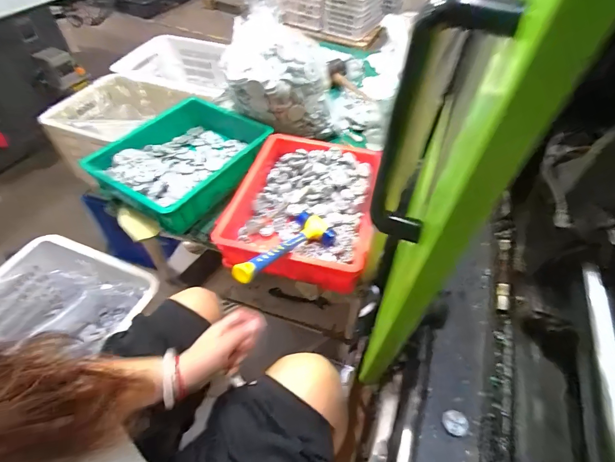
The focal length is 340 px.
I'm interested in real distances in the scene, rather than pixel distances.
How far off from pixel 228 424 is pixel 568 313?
0.511m

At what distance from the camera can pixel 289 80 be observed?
0.800m

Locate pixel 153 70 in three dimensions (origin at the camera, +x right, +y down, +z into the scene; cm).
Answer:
(-66.2, -69.3, 149.5)

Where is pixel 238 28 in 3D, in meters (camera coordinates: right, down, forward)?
(-0.166, -0.489, 0.833)

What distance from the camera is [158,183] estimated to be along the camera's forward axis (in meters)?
0.762

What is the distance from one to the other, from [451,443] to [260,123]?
777 mm

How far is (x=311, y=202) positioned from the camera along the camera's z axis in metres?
0.768

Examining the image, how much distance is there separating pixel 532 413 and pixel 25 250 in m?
1.131

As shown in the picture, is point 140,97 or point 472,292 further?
point 140,97

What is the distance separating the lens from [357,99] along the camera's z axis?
1044mm

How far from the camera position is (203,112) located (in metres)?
0.911

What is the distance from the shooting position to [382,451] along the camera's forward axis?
15.28 inches

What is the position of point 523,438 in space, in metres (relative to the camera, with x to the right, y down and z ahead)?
(0.294, 0.281, 0.447)

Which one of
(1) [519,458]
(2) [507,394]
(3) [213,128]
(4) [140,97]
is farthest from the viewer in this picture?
(4) [140,97]

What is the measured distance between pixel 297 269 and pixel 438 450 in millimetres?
340

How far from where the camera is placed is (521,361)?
1.696ft

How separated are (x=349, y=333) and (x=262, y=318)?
1.393 feet

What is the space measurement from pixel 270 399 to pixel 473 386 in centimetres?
30.6

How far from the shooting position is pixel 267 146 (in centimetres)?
79.7

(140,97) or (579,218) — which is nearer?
(579,218)

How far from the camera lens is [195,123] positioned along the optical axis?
0.938 meters

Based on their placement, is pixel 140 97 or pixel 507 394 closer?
pixel 507 394

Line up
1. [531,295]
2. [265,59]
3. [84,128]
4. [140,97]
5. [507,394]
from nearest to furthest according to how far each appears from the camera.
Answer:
[507,394], [531,295], [265,59], [84,128], [140,97]
